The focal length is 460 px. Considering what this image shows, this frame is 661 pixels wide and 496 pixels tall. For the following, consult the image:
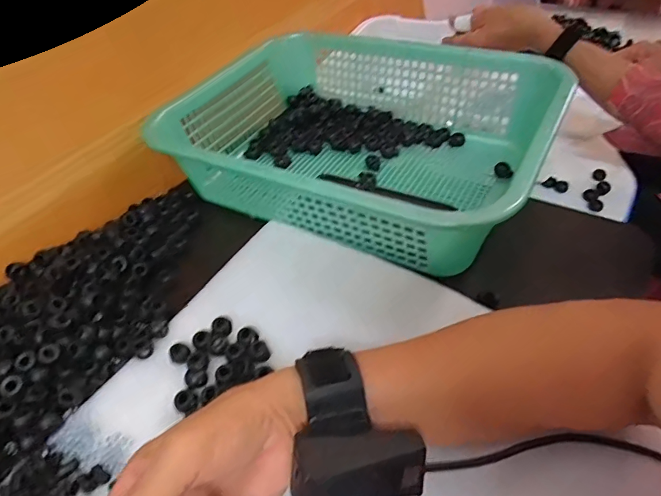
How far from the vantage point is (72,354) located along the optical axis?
1.249 feet

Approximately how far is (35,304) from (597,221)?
534mm

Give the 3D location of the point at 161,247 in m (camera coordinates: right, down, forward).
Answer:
(-0.176, -0.001, 0.479)

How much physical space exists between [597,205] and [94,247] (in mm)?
615

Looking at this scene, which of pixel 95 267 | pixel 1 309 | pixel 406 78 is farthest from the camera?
pixel 406 78

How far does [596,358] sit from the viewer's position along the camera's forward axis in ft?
0.831

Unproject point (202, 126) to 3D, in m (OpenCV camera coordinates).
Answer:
(-0.153, -0.145, 0.549)

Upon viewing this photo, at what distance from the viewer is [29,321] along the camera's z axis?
0.392 metres

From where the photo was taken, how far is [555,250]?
45.6 cm

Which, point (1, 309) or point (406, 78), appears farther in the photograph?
point (406, 78)

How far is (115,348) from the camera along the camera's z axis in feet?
1.297

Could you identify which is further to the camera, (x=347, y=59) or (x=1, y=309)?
(x=347, y=59)

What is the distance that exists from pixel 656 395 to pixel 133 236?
1.488ft

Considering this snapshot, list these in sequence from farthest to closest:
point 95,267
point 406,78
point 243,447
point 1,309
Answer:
point 406,78
point 95,267
point 1,309
point 243,447

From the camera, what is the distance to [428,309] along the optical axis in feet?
1.243

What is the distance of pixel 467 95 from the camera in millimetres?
554

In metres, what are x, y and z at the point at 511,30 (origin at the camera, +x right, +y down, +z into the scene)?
(0.250, -0.302, 0.636)

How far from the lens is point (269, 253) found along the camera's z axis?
446 mm

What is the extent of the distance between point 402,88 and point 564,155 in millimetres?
287

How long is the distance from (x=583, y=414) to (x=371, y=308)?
17.2cm

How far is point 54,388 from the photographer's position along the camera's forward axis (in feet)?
1.180

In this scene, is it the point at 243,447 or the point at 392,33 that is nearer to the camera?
the point at 243,447

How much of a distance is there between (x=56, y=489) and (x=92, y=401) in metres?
0.066
